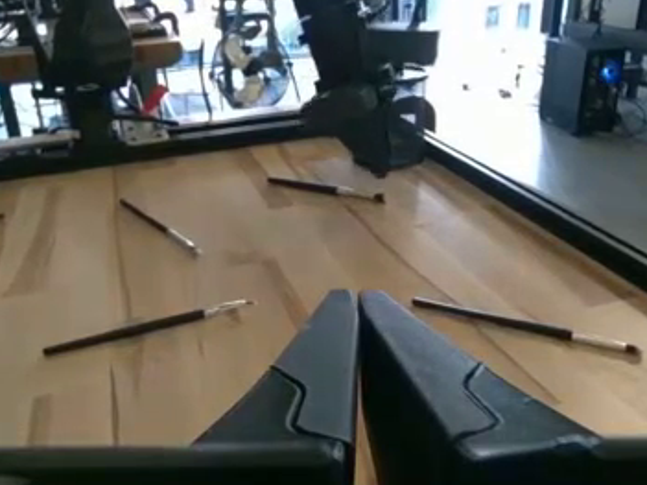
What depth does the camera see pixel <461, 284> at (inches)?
17.3 inches, roughly.

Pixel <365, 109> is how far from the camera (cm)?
Depth: 47.0 centimetres.

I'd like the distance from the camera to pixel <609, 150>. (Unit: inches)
Looks like 124.0 inches.

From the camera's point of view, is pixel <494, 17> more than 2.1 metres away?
yep

